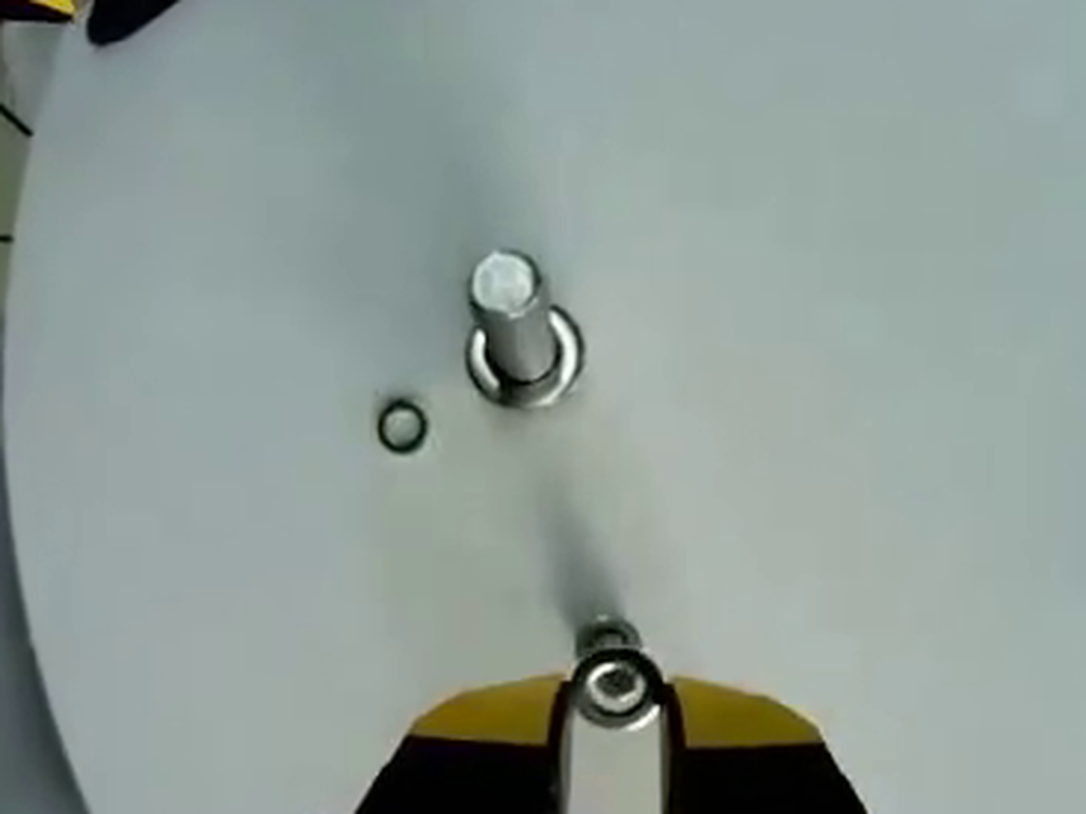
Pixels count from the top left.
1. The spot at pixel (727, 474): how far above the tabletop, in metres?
approx. 0.000 metres
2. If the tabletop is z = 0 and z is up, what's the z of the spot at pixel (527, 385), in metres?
approx. 0.018 metres
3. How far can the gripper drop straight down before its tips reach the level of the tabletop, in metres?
approx. 0.061 metres
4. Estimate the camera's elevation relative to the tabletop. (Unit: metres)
approx. 0.198 metres
